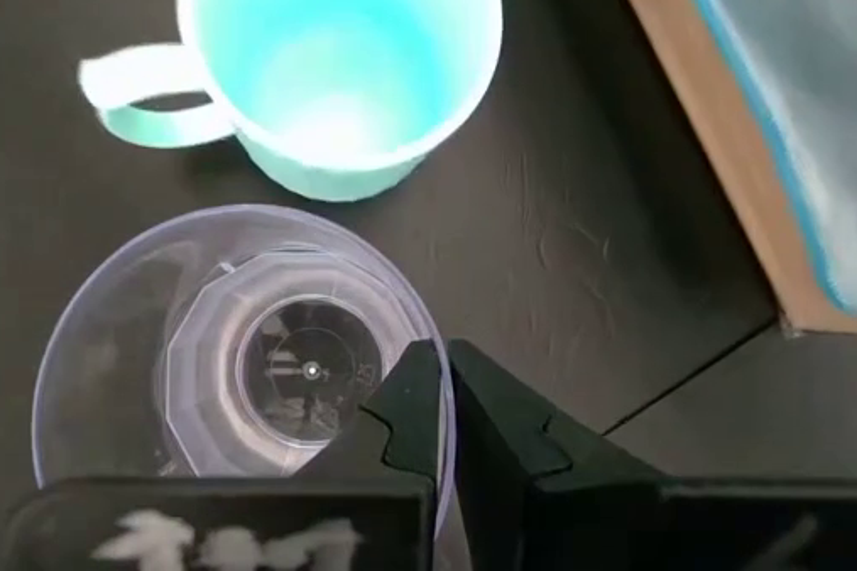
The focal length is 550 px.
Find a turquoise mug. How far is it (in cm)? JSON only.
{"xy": [333, 65], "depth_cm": 23.2}
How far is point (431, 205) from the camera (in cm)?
24.2
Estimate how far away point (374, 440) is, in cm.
6.5
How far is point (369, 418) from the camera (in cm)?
7.1
